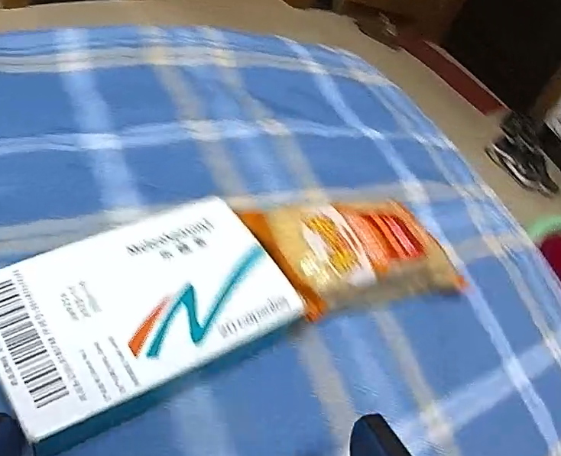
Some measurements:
1. The surface at [411, 72] closer than 500 centimeters to the lens? Yes or no?
yes
2. For the surface at [270, 111] and the plaid table near [195, 130], how much farther from the camera is the first?
approx. 3.4 centimeters
3. quick q: the surface at [520, 341] under 50 centimeters from the cam? Yes or no?
yes
